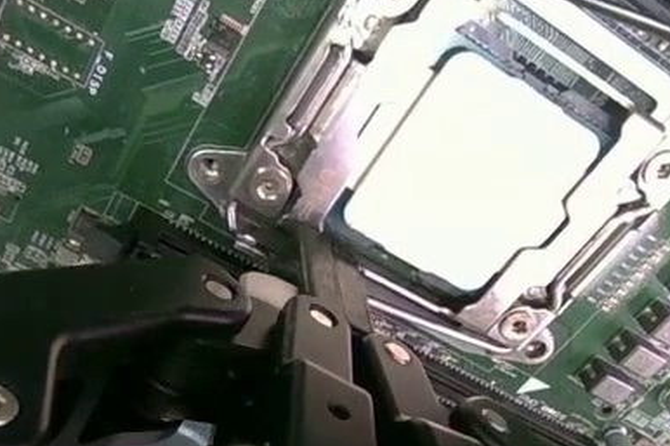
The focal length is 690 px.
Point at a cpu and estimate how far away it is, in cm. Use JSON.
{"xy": [478, 163], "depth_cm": 14.2}
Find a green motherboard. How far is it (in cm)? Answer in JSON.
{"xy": [115, 49], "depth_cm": 13.9}
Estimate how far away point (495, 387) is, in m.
0.184
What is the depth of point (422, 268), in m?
0.156
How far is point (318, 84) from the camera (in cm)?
13.6
